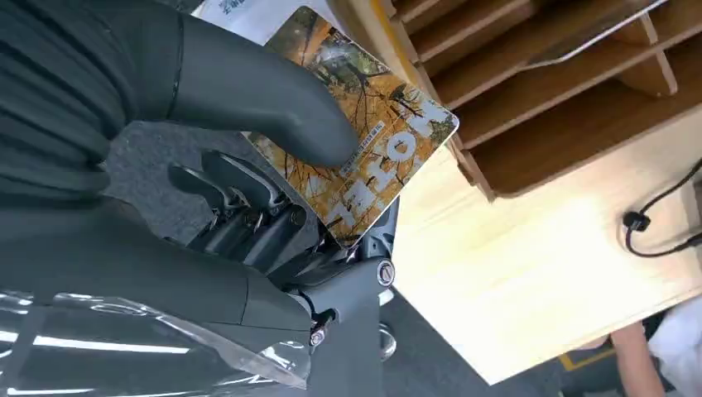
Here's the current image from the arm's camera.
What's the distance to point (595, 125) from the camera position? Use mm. 191 millimeters
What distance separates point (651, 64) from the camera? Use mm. 172 millimeters
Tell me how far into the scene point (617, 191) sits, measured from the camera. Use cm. 35.6 centimeters
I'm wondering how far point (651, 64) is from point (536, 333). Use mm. 408 millimeters
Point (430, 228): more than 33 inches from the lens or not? no
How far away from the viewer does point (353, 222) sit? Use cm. 12.5 centimeters
